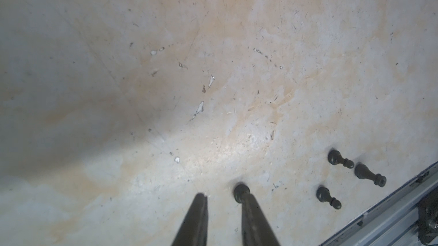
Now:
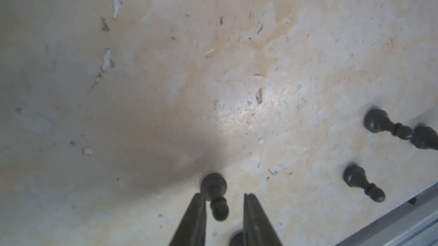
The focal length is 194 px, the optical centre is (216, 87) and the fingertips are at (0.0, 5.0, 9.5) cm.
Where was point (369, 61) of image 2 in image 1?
[329, 120]
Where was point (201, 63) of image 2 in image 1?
[245, 113]
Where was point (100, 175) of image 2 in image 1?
[179, 176]
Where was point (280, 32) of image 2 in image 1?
[285, 100]
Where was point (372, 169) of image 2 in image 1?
[333, 191]
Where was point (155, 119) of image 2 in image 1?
[217, 143]
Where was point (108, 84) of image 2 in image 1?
[198, 120]
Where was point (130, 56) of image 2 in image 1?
[212, 106]
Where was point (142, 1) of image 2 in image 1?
[223, 79]
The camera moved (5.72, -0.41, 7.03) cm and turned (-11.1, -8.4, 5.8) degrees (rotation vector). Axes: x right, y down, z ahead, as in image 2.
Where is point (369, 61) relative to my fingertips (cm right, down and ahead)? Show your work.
In image 1: (329, 120)
Lens distortion: small
With the camera's turn undone = (329, 120) rotated by (11.1, 8.4, -5.8) degrees = (371, 69)
Shift in y = 69 - 61 = 8 px, too small to triangulate
Depth ~ 11.8 cm
Right of the camera = (x - centre x) * depth / focal length = (369 - 216) * 11.8 / 194 = 9.3 cm
Down from the camera = (y - centre y) * depth / focal length = (61 - 87) * 11.8 / 194 = -1.6 cm
Offset = (right, down, depth) - fingertips = (9.3, -1.6, 11.8) - (0.0, 5.0, 9.5) = (9.3, -6.6, 2.3) cm
Between the fingers? no
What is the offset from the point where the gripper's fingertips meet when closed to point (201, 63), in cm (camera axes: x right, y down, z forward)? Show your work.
In image 1: (245, 113)
Lens distortion: small
With the camera's turn undone = (245, 113) rotated by (11.1, 8.4, -5.8) degrees = (275, 71)
Shift in x = 275 - 201 = 74 px
Pixels from centre = 275 - 216 = 59 px
Depth = (focal length * move right - pixels from centre * move ahead) / shift = (194 * 5.72 - 59 * 7.03) / 74 = (1109.68 - 414.77) / 74 = 694.91 / 74 = 9.4 cm
Right of the camera = (x - centre x) * depth / focal length = (201 - 216) * 9.4 / 194 = -0.7 cm
Down from the camera = (y - centre y) * depth / focal length = (63 - 87) * 9.4 / 194 = -1.2 cm
Offset = (right, down, depth) - fingertips = (-0.7, -1.2, 9.4) - (0.0, 5.0, 9.5) = (-0.7, -6.2, -0.1) cm
Between the fingers? no
